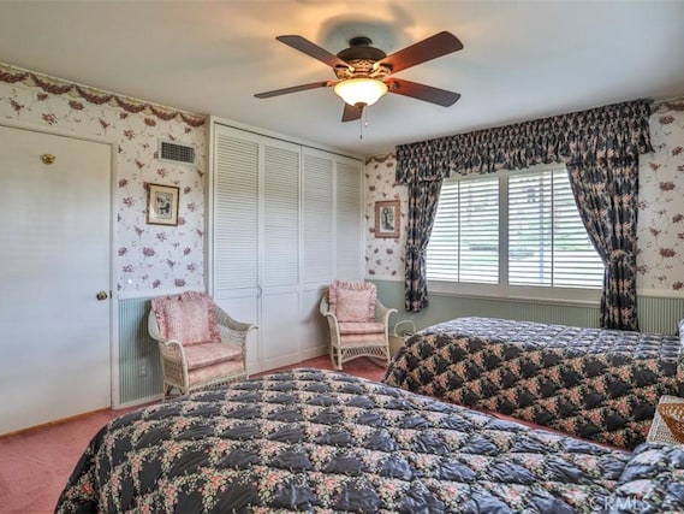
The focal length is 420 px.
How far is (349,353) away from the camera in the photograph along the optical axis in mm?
4576

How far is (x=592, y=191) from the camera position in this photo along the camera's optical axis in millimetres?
3784

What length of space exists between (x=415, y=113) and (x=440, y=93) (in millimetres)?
1380

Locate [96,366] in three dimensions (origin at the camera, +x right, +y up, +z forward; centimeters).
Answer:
(-197, -88, 331)

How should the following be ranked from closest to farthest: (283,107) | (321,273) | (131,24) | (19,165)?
(131,24), (19,165), (283,107), (321,273)

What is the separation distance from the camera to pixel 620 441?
2.26 metres

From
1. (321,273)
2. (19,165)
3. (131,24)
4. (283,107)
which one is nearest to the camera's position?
(131,24)

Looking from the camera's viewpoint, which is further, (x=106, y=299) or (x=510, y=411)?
(x=106, y=299)

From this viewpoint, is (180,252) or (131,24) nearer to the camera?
(131,24)

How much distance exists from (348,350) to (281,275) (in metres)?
1.11

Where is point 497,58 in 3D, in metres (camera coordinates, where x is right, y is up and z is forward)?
(1.00, 1.28, 2.70)

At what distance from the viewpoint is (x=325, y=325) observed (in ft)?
16.9

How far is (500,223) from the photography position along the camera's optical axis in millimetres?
4409

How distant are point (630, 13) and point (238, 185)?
3276mm

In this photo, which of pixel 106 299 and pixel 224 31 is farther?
pixel 106 299

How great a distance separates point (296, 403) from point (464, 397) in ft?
4.90

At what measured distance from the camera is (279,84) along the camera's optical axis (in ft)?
10.3

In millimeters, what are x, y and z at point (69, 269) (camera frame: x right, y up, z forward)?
(-2085, -92, 3149)

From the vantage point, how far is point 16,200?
289 cm

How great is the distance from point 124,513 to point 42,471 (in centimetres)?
162

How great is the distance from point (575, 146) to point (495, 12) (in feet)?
7.01

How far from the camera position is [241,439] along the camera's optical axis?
1426 mm

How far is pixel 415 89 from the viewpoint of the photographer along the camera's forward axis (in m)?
2.53
